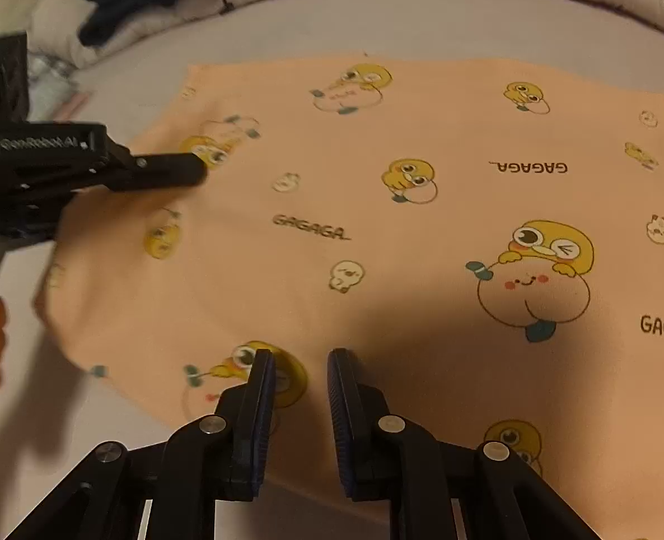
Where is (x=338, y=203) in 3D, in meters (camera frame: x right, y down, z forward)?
(0.003, -0.031, 0.159)

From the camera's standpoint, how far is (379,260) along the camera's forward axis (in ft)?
0.46

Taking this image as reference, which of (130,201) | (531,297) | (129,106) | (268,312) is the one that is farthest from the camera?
(129,106)

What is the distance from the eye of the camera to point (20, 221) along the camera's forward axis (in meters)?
0.12

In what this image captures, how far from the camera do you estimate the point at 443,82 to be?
0.629ft

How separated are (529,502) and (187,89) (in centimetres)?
36.2

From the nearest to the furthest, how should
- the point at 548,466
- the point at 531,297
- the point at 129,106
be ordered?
the point at 548,466
the point at 531,297
the point at 129,106

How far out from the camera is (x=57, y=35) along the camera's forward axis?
0.42m

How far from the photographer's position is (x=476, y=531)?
0.186 feet

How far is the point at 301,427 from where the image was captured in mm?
116

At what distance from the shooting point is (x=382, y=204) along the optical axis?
15.3 cm

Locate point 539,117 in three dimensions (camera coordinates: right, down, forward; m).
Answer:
(0.125, -0.089, 0.165)

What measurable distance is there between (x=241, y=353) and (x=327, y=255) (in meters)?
0.05

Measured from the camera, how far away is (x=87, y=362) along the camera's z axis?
0.14m

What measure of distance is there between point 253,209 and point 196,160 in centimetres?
5.4

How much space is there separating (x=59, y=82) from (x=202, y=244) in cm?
48.5

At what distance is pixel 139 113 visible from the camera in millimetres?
283

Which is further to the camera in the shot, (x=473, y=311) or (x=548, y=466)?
(x=473, y=311)

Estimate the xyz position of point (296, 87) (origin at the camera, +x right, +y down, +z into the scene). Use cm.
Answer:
(-2.2, -12.6, 21.4)

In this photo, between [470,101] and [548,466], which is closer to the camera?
[548,466]

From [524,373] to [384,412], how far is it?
57 millimetres

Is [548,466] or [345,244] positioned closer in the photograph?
[548,466]

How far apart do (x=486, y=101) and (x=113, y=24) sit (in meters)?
0.60
